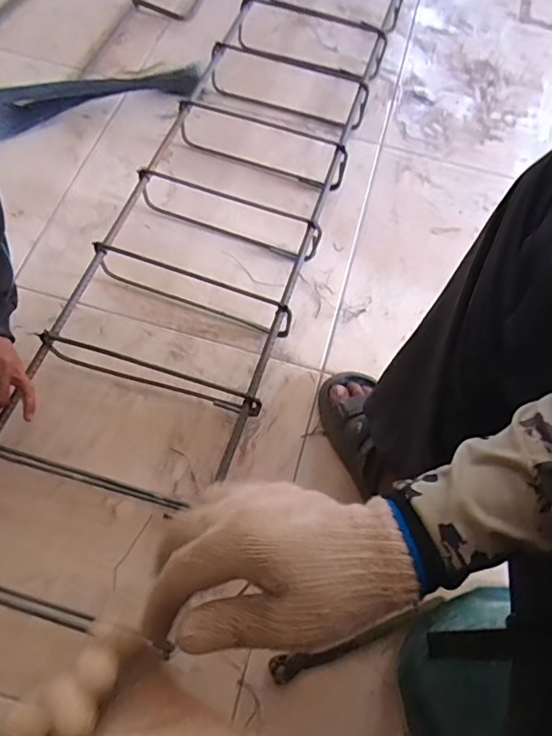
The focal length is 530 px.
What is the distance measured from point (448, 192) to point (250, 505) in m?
0.850

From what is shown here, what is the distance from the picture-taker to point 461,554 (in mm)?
292

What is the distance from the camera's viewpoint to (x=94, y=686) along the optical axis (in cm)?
28.5

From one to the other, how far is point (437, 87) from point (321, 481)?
86.0 cm

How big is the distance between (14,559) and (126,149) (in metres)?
0.711

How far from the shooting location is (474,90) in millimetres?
1116

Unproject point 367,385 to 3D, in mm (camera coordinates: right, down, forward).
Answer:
(130, 25, 761)

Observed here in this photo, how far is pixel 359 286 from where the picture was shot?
86.0cm

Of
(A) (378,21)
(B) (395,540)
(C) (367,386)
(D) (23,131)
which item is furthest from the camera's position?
(A) (378,21)

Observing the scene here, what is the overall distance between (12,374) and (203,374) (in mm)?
270

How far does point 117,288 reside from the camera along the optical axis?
0.834 meters

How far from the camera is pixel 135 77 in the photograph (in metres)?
1.045

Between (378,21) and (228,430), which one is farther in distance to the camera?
(378,21)

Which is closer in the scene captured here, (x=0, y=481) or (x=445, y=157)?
(x=0, y=481)

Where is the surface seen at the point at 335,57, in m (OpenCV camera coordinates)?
(0.127, -0.662, 1.140)

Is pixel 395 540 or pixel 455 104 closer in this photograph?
pixel 395 540

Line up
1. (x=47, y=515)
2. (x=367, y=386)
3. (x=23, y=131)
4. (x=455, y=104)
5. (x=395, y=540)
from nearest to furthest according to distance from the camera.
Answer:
(x=395, y=540), (x=47, y=515), (x=367, y=386), (x=23, y=131), (x=455, y=104)

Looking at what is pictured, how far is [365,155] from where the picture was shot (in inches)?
38.50

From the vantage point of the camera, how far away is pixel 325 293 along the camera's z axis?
0.861 m

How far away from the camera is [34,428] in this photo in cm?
71.0

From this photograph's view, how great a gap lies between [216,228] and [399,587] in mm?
729

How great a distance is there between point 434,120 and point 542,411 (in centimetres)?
91.0

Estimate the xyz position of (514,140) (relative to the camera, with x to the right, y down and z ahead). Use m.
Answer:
(0.476, -0.455, 1.079)
